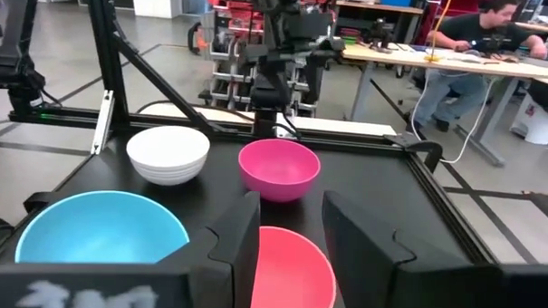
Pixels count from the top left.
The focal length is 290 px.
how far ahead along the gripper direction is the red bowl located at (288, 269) 210 millimeters.
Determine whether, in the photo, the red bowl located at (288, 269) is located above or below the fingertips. Below.
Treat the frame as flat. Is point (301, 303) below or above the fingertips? Below.
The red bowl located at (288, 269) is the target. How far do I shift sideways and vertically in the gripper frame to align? Right 23 millimeters, down 223 millimeters.
